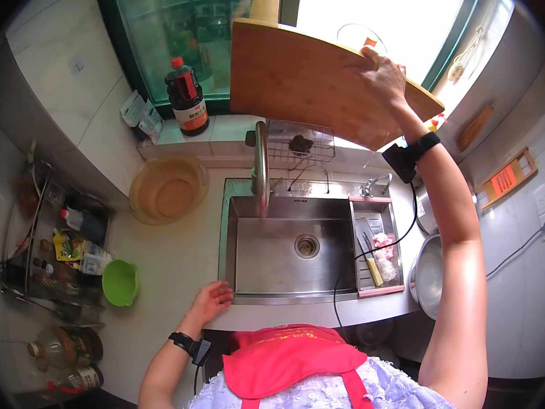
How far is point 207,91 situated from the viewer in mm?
703

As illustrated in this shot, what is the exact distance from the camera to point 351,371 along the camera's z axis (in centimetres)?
18.7

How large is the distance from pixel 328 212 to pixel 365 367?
2.893 feet

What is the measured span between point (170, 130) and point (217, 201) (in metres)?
0.920

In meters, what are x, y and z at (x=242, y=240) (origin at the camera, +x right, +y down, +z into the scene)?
(-0.156, 0.184, 1.058)

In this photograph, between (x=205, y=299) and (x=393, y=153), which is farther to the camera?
(x=205, y=299)

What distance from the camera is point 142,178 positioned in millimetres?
666

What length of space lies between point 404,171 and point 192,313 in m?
0.544

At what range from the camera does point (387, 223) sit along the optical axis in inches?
30.44

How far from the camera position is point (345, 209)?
1018mm

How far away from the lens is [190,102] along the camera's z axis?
1.835 ft

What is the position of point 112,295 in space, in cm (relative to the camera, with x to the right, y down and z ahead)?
(-50.1, 27.9, 47.0)

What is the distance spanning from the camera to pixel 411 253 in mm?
691

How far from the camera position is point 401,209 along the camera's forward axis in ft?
2.509

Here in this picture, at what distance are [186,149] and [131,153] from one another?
0.216m

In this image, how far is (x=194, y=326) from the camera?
0.413m

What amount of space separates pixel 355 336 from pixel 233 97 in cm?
136.0

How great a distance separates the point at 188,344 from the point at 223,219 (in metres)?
0.433

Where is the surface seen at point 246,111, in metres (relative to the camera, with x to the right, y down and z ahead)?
(-0.072, -0.266, 0.554)
